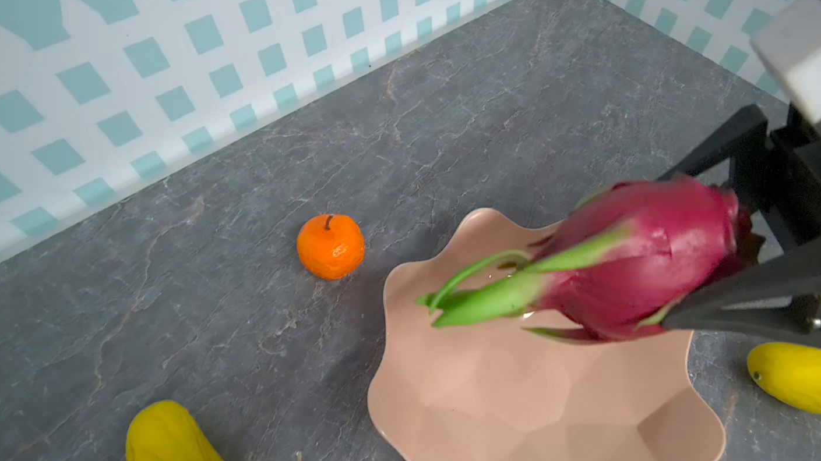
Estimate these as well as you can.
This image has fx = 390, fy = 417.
<question>check: width of the tangerine at (331, 240) < 4.1 inches?</question>
<answer>yes</answer>
<question>Find the distance between the fruit bowl and the camera. Measure in inches. Round it. Number only.</question>
<answer>13</answer>
<question>What's the z-distance of the dragon fruit from the camera? Measure in inches. Round it. Number only.</question>
<answer>8</answer>
<question>What is the true 3D distance from the tangerine at (331, 240) to the fruit bowl at (533, 427)? Measure in inches. Round it. Number only.</question>
<answer>9</answer>
